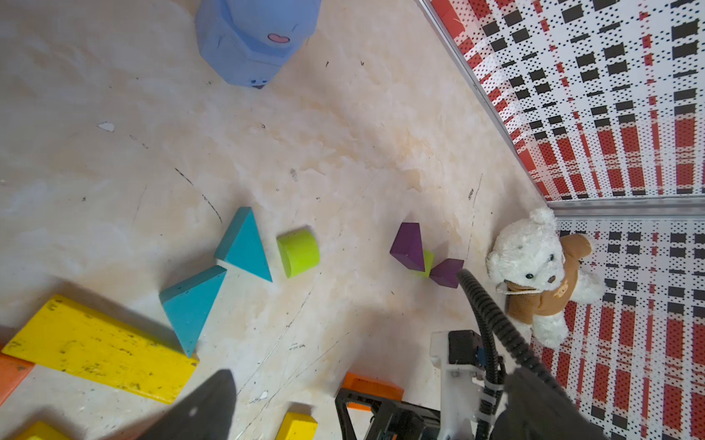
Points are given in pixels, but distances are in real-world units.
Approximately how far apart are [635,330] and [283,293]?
0.730 metres

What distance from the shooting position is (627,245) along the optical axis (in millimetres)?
606

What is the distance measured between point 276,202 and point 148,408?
0.166 meters

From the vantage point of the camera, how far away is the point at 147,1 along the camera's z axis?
0.201 meters

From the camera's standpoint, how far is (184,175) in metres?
0.214

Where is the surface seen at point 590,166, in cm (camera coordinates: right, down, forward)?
(52.3, -11.0, 58.6)

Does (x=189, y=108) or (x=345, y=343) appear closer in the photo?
(x=189, y=108)

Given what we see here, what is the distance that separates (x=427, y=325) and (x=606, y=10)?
45.7 cm

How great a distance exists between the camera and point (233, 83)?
230 millimetres

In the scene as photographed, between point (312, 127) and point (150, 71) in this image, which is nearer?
point (150, 71)

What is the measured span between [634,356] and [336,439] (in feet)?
2.092

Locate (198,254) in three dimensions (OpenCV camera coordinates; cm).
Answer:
(-11.6, 2.5, 21.9)

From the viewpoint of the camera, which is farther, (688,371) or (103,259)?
(688,371)

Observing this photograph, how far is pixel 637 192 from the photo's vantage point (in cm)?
58.8

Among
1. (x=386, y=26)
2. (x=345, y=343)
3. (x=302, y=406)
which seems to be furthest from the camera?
(x=386, y=26)

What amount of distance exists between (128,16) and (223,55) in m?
0.059

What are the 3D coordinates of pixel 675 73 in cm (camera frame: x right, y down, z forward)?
(46.1, -19.6, 37.5)

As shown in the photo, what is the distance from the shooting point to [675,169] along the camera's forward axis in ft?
1.650

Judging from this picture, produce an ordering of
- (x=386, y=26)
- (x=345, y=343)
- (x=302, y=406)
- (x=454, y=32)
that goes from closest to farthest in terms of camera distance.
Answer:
1. (x=302, y=406)
2. (x=345, y=343)
3. (x=386, y=26)
4. (x=454, y=32)

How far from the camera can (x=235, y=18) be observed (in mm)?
173

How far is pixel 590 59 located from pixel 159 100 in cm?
56.0

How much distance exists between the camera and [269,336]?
0.827 feet

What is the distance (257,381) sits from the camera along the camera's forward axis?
24.5cm
